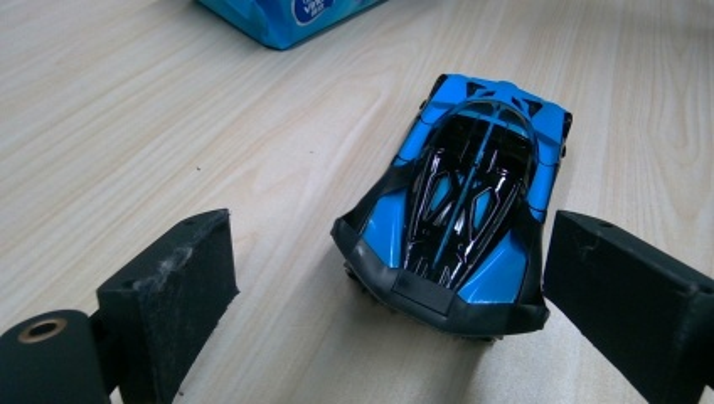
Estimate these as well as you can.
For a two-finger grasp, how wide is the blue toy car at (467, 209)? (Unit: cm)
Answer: 6.6 centimetres
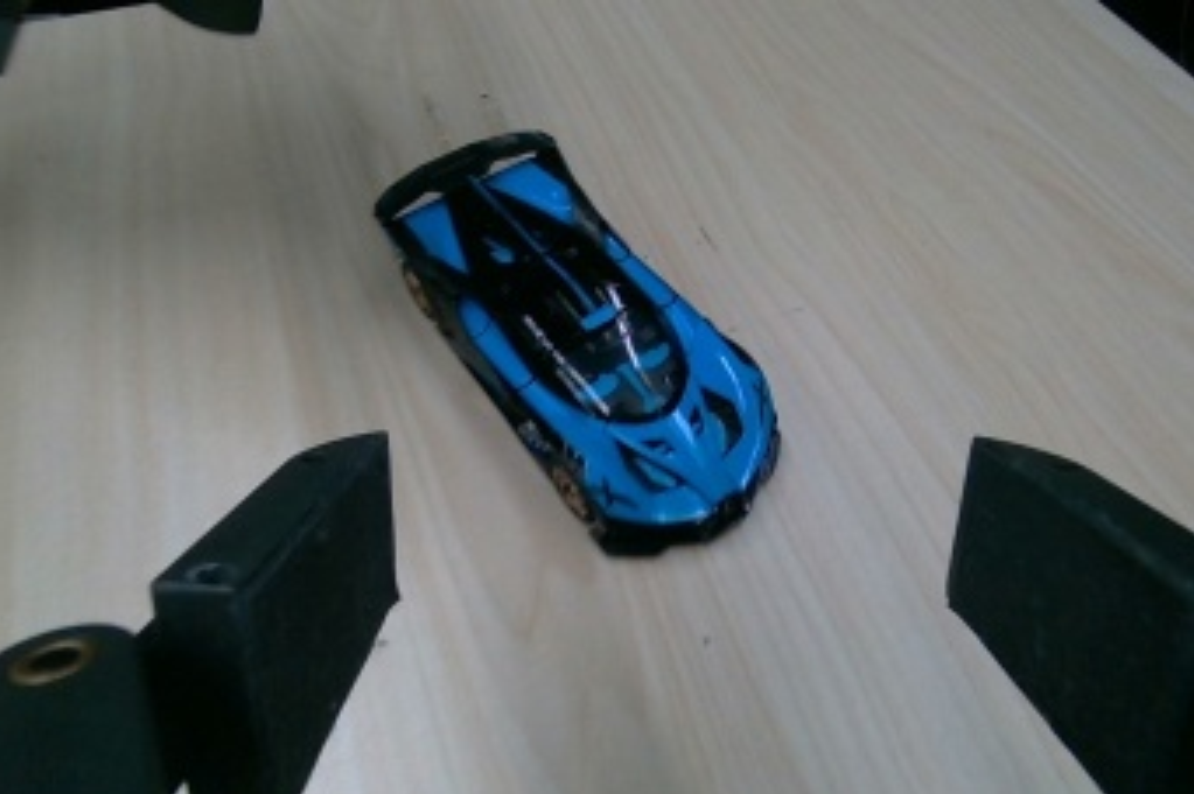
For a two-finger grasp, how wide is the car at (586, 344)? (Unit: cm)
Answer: 6.4 centimetres
